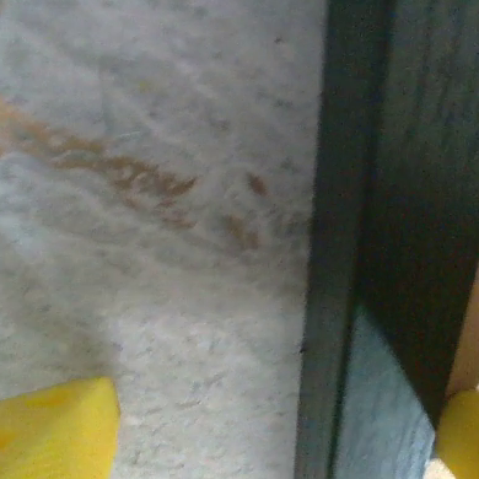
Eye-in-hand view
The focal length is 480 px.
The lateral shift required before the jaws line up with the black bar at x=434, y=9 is 1.6 centimetres right.
